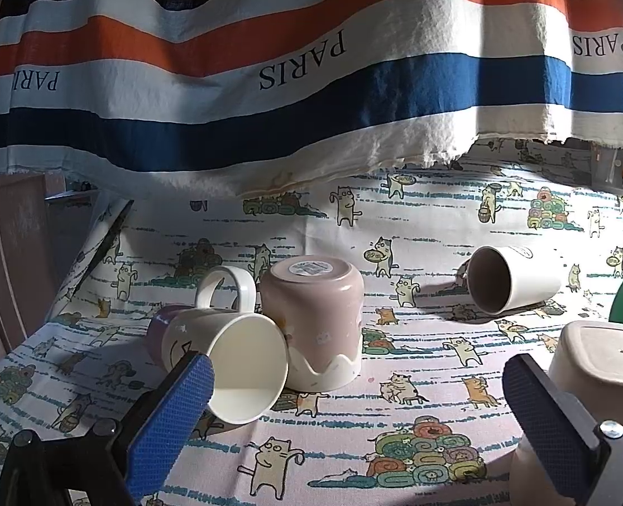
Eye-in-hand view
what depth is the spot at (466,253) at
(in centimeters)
That's 42.9 cm.

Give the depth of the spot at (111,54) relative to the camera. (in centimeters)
About 32.1 cm.

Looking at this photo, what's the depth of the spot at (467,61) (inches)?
Roughly 12.0 in.

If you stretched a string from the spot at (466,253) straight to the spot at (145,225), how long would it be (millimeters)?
About 446 mm apart.

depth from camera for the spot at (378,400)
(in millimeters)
Depth: 243 mm.

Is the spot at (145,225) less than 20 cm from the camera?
no

